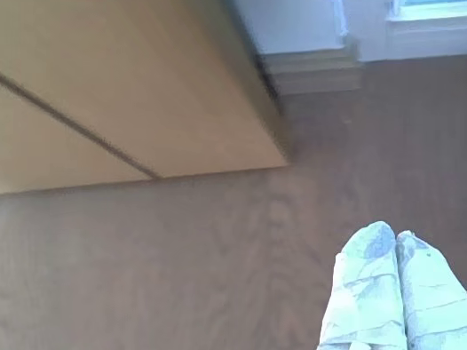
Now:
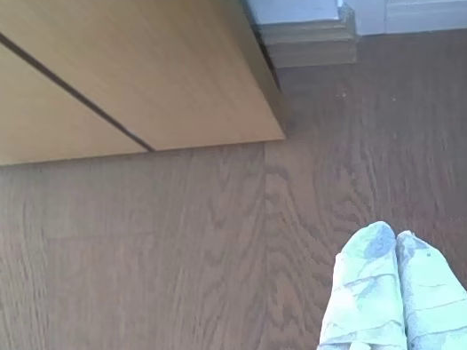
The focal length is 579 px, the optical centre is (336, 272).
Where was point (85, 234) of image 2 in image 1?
[92, 260]
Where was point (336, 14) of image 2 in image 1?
[339, 43]
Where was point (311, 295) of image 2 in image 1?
[314, 318]
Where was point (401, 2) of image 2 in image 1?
[404, 30]
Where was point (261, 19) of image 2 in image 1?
[264, 50]
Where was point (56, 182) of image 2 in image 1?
[63, 209]
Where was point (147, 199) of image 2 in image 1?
[153, 225]
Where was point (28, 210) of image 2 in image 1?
[36, 236]
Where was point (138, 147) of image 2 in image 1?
[143, 175]
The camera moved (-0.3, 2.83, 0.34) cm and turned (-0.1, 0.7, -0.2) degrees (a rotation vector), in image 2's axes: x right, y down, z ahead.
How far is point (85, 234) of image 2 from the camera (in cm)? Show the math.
In image 1: (92, 260)
Lens distortion: small
Without the rotation = (92, 260) rotated by (0.1, -0.7, 0.2) degrees = (84, 258)
Disparity in y = 258 − 234 = 24 px
Pixels from centre = 258 − 272 = -14 px
Depth = (focal length × move down − pixels from centre × move ahead) ÷ disparity = (579 × 2.83 − (-14) × 0.34) ÷ 24 = (1638.57 − (-4.76)) ÷ 24 = 1643.33 ÷ 24 = 68.5 cm
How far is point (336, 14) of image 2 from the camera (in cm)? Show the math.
In image 1: (339, 43)
Lens distortion: small
Without the rotation = (339, 43) rotated by (0.1, -0.7, 0.2) degrees = (333, 42)
Disparity in y = 42 − 14 = 28 px
Pixels from centre = 42 − 272 = -230 px
Depth = (focal length × move down − pixels from centre × move ahead) ÷ disparity = (579 × 2.83 − (-230) × 0.34) ÷ 28 = (1638.57 − (-78.2)) ÷ 28 = 1716.77 ÷ 28 = 61.3 cm
